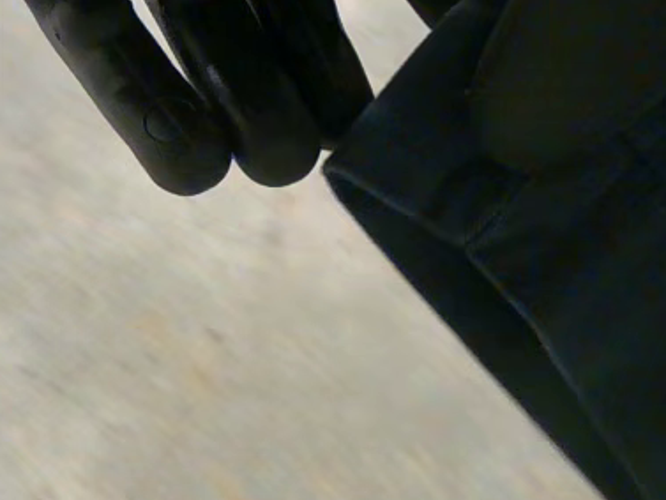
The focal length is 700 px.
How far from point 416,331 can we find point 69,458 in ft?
1.01

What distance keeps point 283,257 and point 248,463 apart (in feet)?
0.56

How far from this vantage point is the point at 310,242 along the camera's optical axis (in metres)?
0.61

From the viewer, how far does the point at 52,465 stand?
0.60 metres

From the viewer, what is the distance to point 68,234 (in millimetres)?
649

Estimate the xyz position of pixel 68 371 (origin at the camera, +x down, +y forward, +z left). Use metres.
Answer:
(0.105, 0.618, 0.230)

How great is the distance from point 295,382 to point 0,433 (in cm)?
26.2

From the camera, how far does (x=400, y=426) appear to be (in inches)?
22.06

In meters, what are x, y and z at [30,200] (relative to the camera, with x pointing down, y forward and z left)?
(-0.048, 0.663, 0.287)

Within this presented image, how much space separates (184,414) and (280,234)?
170 mm

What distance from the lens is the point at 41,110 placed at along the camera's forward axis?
0.68 metres

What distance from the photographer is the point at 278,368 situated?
0.59 metres

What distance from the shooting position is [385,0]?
25.97 inches

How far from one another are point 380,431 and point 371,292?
0.368ft

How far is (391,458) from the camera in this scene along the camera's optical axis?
555 millimetres

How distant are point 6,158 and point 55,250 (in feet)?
0.37

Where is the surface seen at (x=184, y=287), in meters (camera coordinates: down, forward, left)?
(0.032, 0.618, 0.130)

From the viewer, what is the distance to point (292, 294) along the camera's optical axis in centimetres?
60.0
